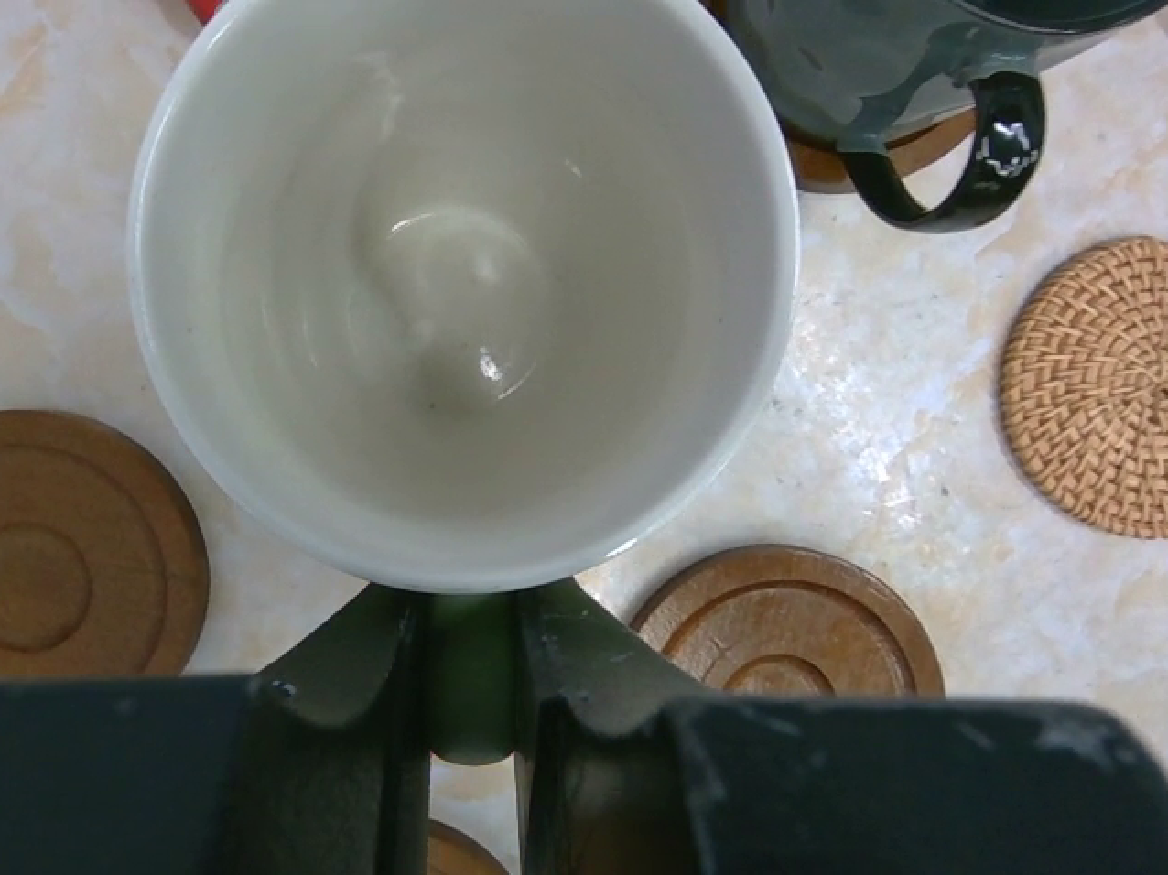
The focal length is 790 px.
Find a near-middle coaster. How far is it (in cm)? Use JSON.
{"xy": [786, 623], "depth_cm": 25.3}
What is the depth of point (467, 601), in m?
0.109
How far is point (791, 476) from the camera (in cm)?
26.0
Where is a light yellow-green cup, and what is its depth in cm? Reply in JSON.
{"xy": [465, 275], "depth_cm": 13.3}
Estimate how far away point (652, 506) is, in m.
0.098
